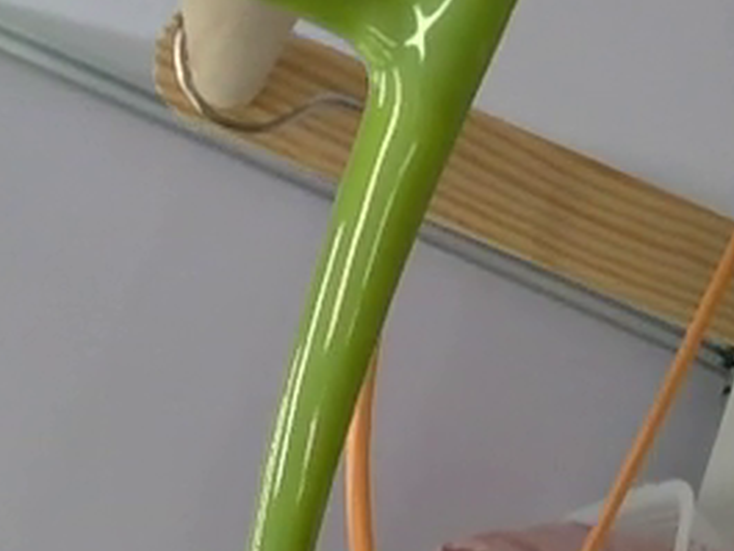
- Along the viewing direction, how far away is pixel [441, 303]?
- About 43.7 inches.
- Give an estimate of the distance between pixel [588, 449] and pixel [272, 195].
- Around 16.3 inches, point to point.
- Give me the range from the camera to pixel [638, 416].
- It's roughly 45.1 inches from the lens.
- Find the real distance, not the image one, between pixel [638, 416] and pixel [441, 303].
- ~9.6 inches
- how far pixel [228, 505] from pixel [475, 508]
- Approximately 9.8 inches.
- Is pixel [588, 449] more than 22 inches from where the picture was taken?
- Yes.
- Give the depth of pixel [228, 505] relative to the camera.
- That's 39.9 inches.
